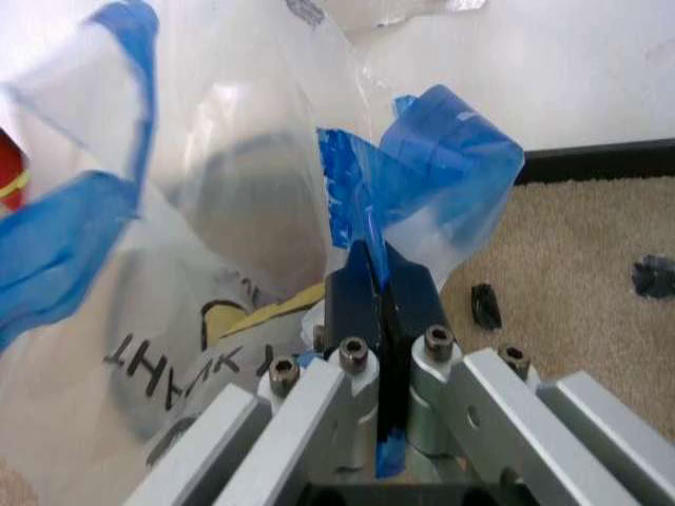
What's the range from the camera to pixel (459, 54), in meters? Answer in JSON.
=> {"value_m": 0.454}
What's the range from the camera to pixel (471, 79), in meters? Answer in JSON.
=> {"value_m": 0.472}
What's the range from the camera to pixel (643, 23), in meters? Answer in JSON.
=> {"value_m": 0.398}
